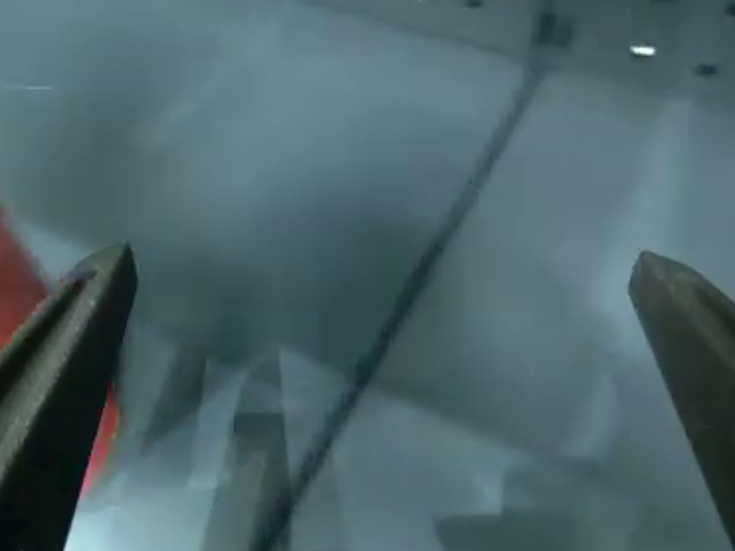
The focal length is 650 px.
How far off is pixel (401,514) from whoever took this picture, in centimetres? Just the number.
17.5
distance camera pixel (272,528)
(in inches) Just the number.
6.8
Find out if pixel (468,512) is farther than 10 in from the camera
No
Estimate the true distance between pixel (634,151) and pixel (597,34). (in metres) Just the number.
0.049
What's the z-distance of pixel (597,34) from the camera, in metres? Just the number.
0.261
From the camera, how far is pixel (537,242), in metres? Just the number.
0.237
